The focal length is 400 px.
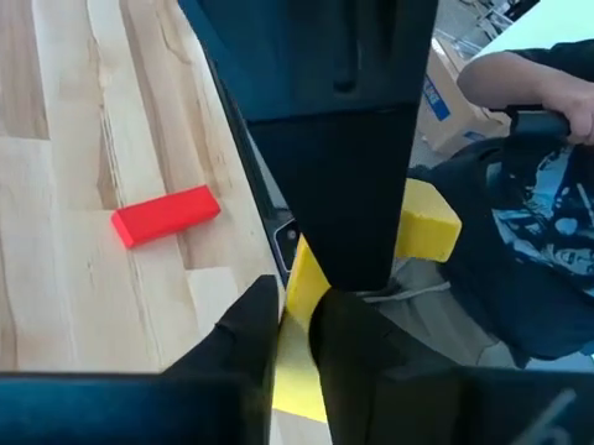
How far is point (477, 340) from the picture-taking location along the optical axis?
644 mm

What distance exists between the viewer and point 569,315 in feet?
1.946

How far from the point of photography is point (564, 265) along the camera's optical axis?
0.577 m

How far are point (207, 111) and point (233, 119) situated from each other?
0.033 m

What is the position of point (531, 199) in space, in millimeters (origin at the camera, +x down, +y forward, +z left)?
(-32, 594, -328)

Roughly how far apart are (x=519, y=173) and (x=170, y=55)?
19.77 inches

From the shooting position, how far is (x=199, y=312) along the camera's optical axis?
31.2 centimetres

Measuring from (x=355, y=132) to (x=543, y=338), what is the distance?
0.679m

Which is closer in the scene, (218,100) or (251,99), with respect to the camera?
(251,99)

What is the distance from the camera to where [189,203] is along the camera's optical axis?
0.339 m

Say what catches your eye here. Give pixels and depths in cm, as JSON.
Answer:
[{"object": "person", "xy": [567, 247], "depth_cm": 57.5}]

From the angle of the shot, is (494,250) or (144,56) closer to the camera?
(144,56)

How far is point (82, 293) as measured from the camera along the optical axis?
26.3cm

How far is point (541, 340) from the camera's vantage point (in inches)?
24.56

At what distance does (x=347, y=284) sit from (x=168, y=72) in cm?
40.9

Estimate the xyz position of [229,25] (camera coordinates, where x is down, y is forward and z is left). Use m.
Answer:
(-0.030, 0.061, 0.010)

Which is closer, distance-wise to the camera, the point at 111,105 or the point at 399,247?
the point at 399,247

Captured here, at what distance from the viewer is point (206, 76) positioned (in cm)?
46.1
